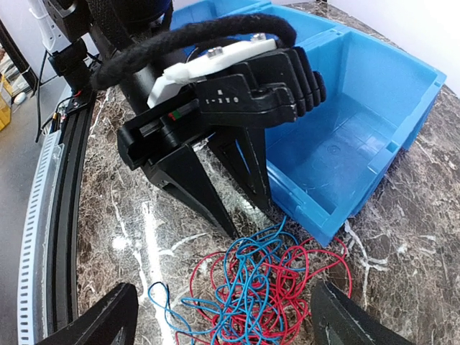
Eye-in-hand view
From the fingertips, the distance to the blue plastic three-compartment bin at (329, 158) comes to 24 centimeters.
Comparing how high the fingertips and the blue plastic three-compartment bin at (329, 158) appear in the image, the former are lower.
